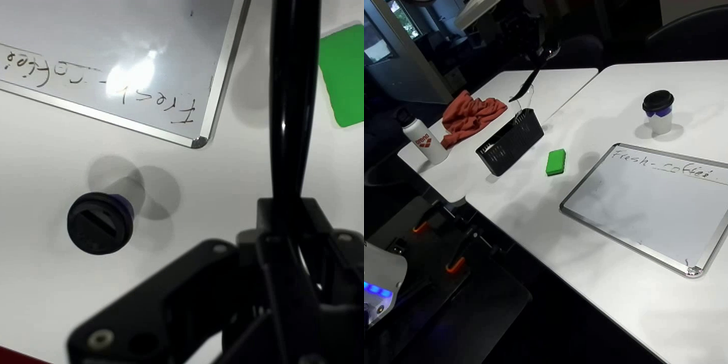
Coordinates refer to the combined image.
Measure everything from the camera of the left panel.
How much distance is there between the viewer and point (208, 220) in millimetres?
528

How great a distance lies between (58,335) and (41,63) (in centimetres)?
46.7

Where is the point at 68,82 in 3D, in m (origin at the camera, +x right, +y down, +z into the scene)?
(-0.145, -0.128, 0.497)

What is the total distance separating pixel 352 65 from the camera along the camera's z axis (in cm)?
39.7

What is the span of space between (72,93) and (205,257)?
437 mm

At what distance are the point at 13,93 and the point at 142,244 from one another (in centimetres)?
27.5

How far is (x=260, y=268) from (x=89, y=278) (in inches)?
21.93

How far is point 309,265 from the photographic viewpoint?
138 mm

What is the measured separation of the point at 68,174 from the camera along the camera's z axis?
0.554 metres

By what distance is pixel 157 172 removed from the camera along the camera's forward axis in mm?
519

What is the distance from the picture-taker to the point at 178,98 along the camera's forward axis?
0.466m

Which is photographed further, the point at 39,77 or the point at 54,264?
the point at 54,264

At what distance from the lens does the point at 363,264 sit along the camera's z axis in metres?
0.101

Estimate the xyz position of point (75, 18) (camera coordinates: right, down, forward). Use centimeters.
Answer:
(-12.8, -19.8, 46.3)

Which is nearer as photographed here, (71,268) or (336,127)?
(336,127)

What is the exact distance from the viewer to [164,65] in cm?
45.7

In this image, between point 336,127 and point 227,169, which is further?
point 227,169

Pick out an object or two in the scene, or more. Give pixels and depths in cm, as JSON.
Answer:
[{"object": "black spoon", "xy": [293, 96], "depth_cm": 14.0}]
